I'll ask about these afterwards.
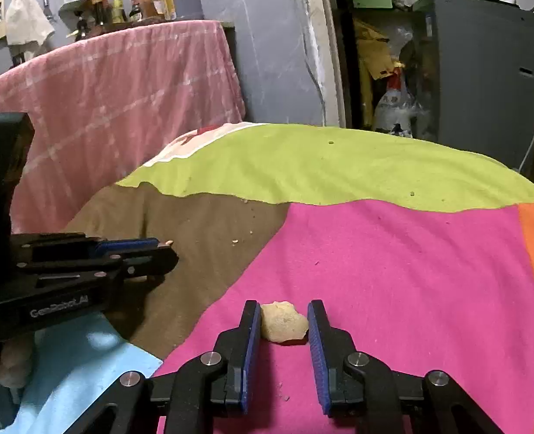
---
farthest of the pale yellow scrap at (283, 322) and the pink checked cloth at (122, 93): the pink checked cloth
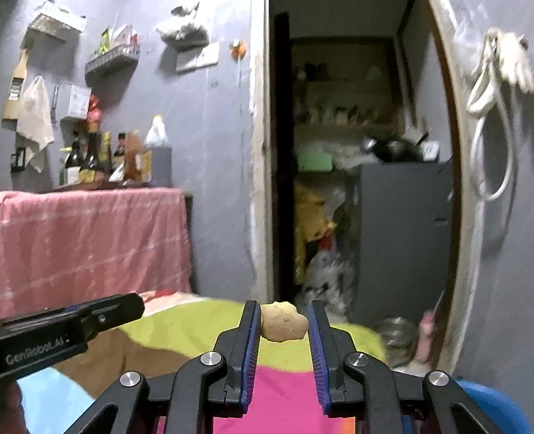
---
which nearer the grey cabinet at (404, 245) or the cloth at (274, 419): the cloth
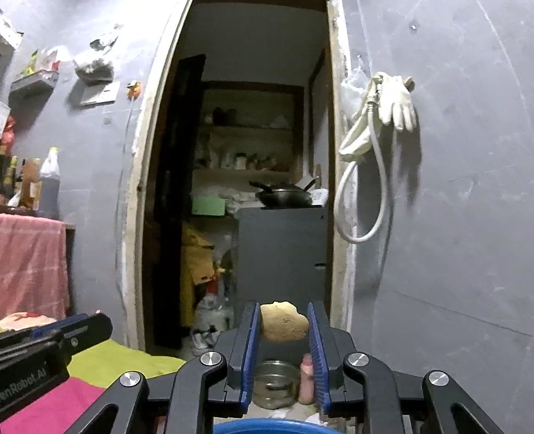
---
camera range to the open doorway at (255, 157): 219.0 cm
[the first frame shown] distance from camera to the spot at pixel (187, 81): 48.0 cm
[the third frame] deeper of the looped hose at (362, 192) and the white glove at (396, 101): the looped hose
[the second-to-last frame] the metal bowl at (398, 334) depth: 96.4 cm
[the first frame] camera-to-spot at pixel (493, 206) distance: 12.8 cm
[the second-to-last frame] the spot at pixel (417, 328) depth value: 94.8 cm
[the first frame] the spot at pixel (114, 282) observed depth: 12.3 cm
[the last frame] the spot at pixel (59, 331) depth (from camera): 10.4 cm
